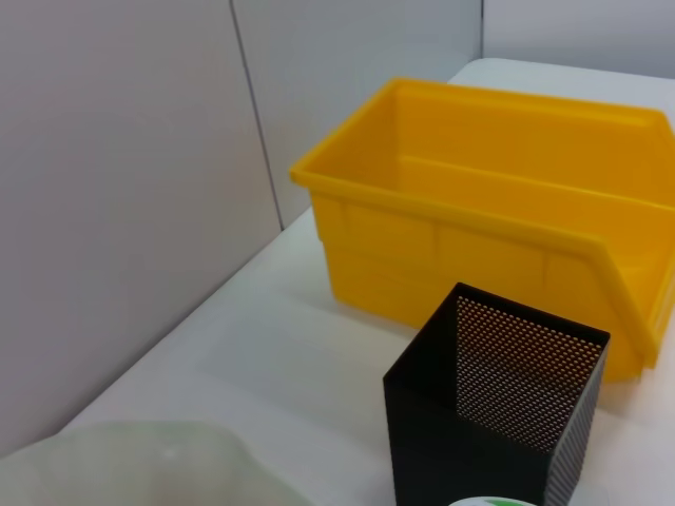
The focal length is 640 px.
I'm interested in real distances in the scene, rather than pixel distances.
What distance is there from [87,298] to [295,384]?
142 mm

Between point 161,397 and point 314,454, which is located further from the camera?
point 161,397

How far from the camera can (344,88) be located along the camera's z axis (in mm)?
568

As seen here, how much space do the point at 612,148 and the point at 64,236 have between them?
339mm

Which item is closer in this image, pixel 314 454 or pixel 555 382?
pixel 555 382

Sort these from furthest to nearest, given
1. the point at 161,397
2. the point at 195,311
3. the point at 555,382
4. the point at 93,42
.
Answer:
the point at 195,311, the point at 161,397, the point at 93,42, the point at 555,382

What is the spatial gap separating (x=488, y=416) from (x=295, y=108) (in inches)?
11.40

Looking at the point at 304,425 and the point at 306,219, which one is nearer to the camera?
the point at 304,425

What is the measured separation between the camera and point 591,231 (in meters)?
0.449

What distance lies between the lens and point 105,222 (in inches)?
15.74

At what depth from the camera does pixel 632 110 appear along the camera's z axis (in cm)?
39.7

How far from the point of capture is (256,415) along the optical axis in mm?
399

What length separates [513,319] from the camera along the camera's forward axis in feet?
0.987

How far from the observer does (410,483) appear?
0.304m

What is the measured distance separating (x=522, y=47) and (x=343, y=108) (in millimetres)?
326

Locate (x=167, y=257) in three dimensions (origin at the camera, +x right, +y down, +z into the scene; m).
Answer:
(-0.114, 0.001, 0.450)

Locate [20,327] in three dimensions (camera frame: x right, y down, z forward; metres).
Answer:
(-0.178, 0.041, 0.373)

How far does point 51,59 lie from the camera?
34.3cm

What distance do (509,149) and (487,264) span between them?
4.85 inches

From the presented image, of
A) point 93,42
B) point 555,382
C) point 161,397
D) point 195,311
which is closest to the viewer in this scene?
point 555,382

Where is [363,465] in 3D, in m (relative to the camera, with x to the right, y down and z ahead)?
(0.019, 0.118, 0.363)

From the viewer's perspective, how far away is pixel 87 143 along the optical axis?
0.374m

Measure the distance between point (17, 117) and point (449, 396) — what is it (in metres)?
0.270
